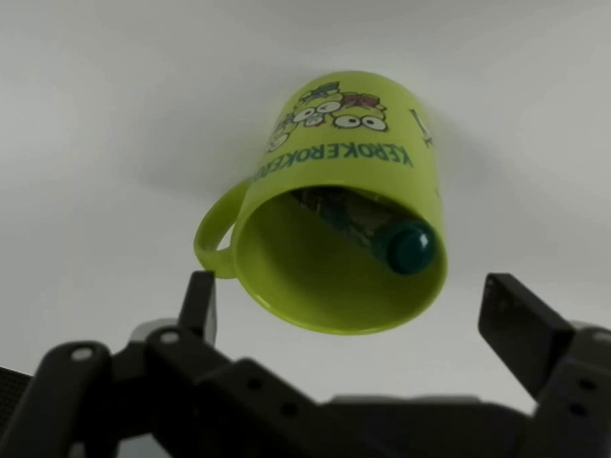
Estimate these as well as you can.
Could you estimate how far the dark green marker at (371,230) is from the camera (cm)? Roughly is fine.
In camera coordinates, the dark green marker at (371,230) has a depth of 18 centimeters.
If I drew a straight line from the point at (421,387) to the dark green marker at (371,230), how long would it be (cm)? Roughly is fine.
The real-world distance between the point at (421,387) and the dark green marker at (371,230) is approximately 27 centimeters.
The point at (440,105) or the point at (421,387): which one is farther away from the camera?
Of the point at (440,105) and the point at (421,387), the one farther from the camera is the point at (421,387).
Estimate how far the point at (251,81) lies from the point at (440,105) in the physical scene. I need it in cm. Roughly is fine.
Measured in 3D, the distance from the point at (440,105) to the point at (251,81) is 9 centimeters.
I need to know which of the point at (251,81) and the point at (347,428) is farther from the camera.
Between the point at (347,428) and the point at (251,81), the one that lies farther from the camera is the point at (251,81).
